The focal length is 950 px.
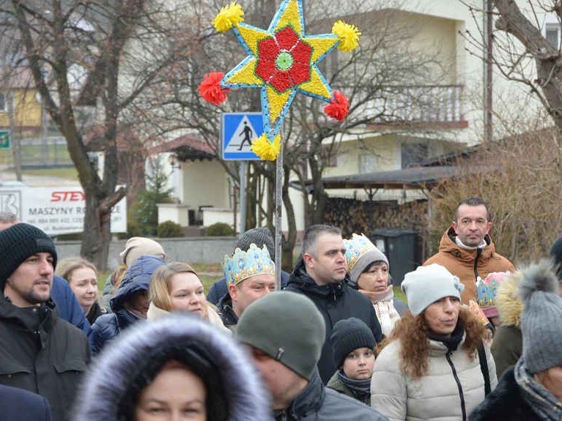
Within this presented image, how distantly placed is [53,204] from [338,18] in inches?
325

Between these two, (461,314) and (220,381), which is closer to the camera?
(220,381)

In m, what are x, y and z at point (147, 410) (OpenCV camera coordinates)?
(-0.33, 0.50, 2.37)

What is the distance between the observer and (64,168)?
62523mm

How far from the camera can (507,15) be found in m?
7.93

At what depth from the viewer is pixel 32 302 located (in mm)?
4359

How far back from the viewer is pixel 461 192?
15566 millimetres

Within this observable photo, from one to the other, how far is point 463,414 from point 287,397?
1.64m

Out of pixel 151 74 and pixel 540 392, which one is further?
pixel 151 74

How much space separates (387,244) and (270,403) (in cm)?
1701

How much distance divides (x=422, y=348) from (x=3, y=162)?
2500 inches

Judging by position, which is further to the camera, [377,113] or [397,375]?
[377,113]

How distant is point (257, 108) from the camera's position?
20.5 meters

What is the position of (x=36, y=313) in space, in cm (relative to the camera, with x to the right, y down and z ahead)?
(-110, 46, 428)

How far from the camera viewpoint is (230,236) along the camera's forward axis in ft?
93.1

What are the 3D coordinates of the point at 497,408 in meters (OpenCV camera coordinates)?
(0.72, 0.66, 3.14)

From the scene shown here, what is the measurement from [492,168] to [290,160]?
7134mm

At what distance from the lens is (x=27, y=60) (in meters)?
20.8

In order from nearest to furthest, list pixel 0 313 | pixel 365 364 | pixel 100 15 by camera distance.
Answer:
pixel 0 313 < pixel 365 364 < pixel 100 15

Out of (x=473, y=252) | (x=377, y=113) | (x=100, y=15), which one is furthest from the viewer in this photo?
(x=377, y=113)

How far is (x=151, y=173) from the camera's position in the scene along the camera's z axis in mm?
37461

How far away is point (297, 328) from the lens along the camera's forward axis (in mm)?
2913

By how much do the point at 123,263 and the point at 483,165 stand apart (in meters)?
11.2
